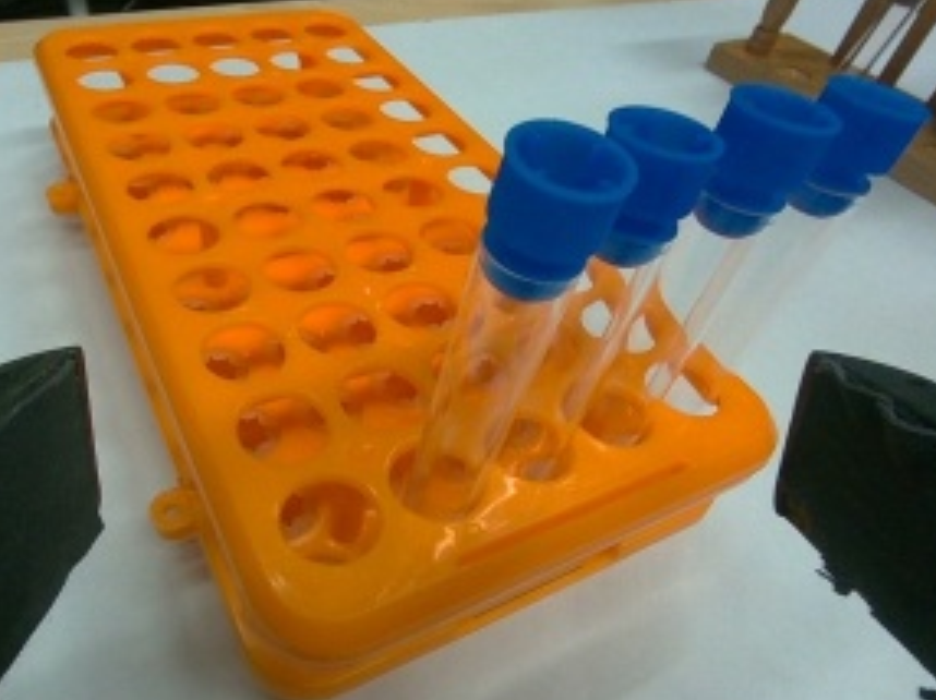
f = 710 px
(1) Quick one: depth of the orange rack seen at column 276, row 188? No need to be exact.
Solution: I'd say 20 centimetres.
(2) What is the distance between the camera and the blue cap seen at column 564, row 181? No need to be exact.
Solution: Maybe 9 centimetres.
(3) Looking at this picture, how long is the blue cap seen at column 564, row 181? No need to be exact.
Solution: Around 2 centimetres long.
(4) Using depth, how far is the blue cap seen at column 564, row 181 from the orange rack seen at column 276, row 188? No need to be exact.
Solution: About 13 centimetres apart.
